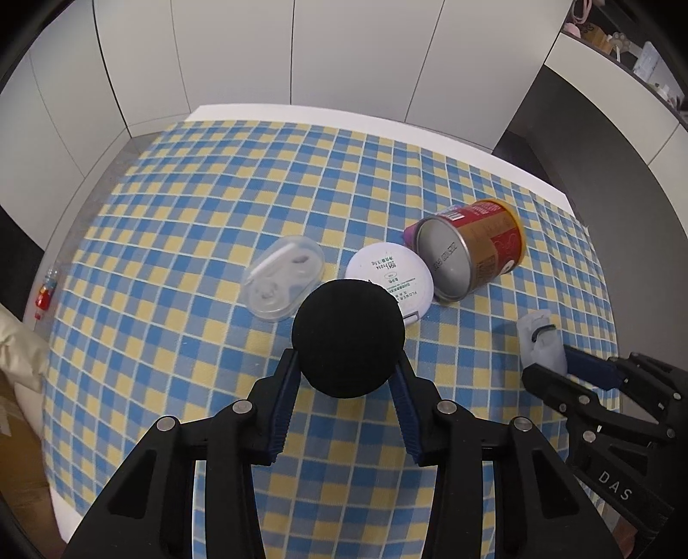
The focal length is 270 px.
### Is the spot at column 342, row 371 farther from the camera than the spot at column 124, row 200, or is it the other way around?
The spot at column 124, row 200

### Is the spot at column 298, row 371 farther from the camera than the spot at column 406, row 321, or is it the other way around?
The spot at column 406, row 321

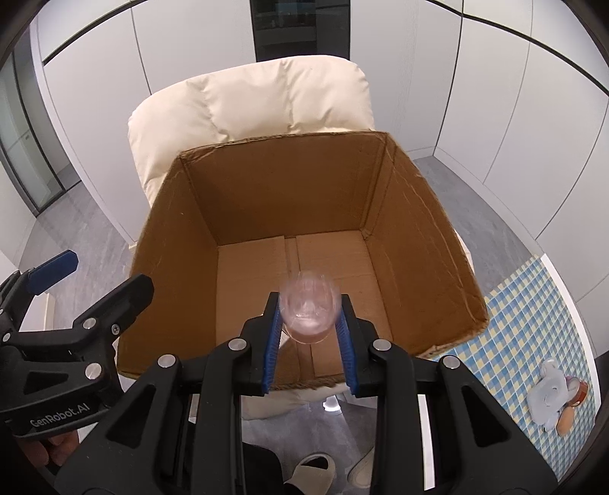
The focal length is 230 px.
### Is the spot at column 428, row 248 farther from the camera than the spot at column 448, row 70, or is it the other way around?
The spot at column 448, row 70

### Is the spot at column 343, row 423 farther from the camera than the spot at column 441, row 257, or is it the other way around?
The spot at column 343, row 423

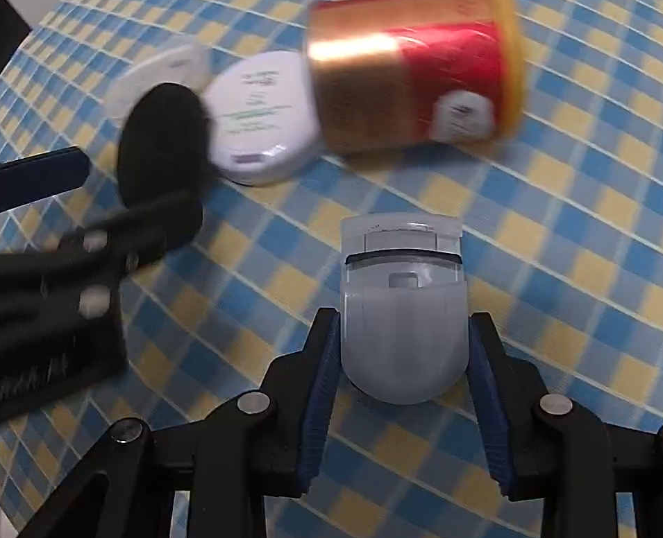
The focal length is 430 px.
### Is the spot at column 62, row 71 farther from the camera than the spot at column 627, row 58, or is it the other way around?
The spot at column 62, row 71

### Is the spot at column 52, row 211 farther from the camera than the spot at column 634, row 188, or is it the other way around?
The spot at column 52, row 211

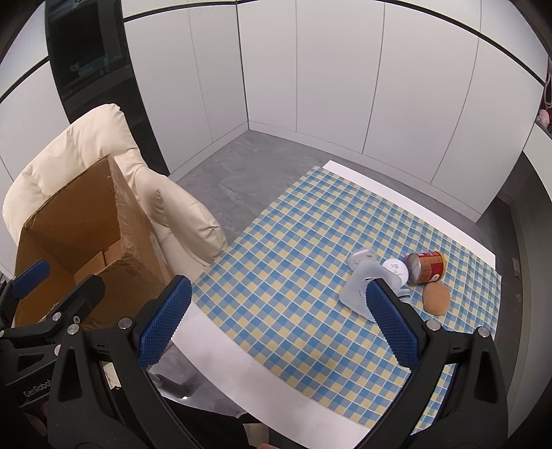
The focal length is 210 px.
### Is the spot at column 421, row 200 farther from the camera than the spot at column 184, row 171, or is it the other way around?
The spot at column 184, row 171

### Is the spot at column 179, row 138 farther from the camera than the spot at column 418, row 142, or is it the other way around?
The spot at column 179, row 138

